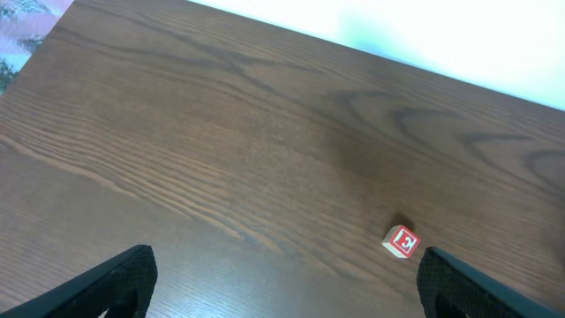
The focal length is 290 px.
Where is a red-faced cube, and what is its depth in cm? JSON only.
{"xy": [401, 241], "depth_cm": 35.9}
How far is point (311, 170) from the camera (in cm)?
42.0
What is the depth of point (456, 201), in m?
0.406
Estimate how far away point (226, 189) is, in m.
0.410
